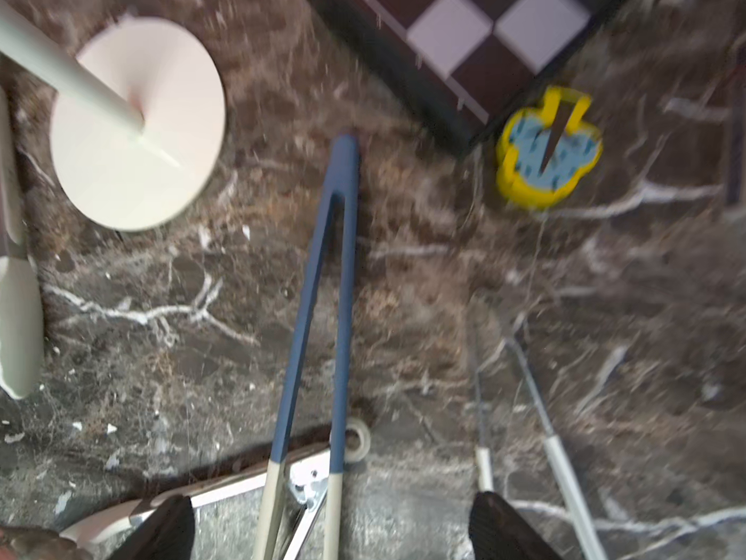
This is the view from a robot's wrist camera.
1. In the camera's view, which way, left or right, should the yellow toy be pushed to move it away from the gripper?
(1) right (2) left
(1)
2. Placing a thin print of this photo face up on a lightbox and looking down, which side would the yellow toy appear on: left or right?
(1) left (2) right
(2)
